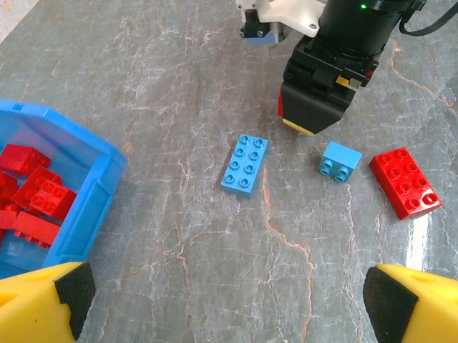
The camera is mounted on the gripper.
A lid slides in horizontally and hides the long blue brick at (245, 166) only after hiding the small blue brick at (339, 162). From which side of the image does it enter: left or right?
right
Sweeping your eyes across from the right edge, would the loose red brick at (405, 183) be seen after or before the midpoint?
before
Which vertical rule-of-thirds line is the small blue brick at (339, 162) farther from: left or right?
left
Which side of the loose red brick at (405, 183), left or right in the camera view, faces away from the long blue brick at (245, 166)?
right
